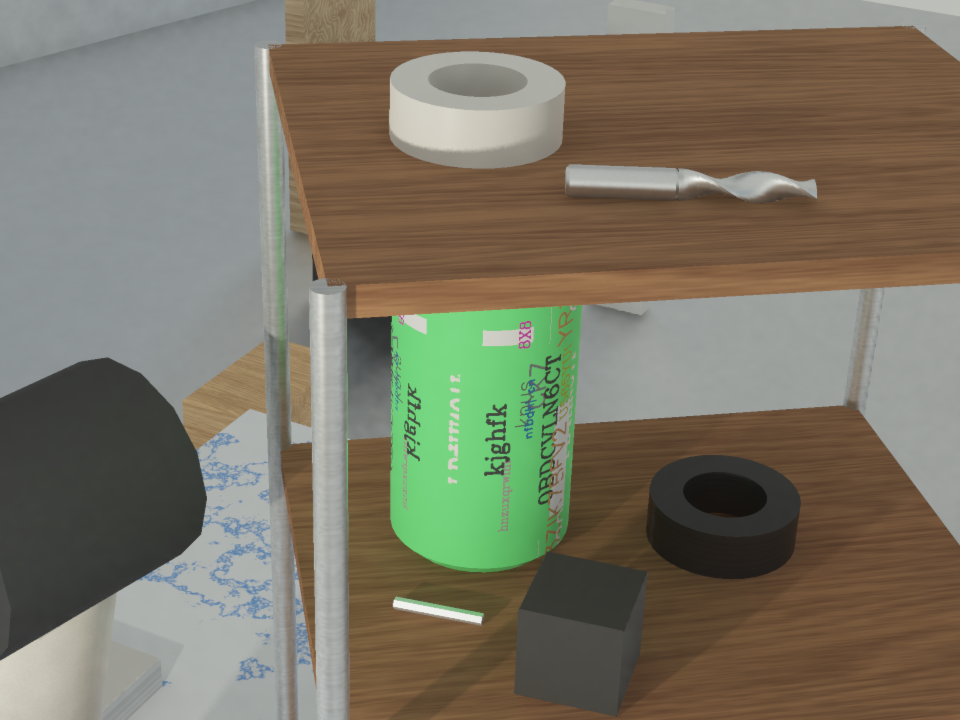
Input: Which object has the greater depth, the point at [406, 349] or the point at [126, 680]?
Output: The point at [126, 680].
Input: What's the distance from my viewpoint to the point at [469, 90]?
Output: About 571 mm.
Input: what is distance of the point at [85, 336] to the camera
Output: About 2962 mm.
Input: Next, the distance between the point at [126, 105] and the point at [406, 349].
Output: About 3481 mm.
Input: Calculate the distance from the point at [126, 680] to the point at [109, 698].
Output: About 19 mm.
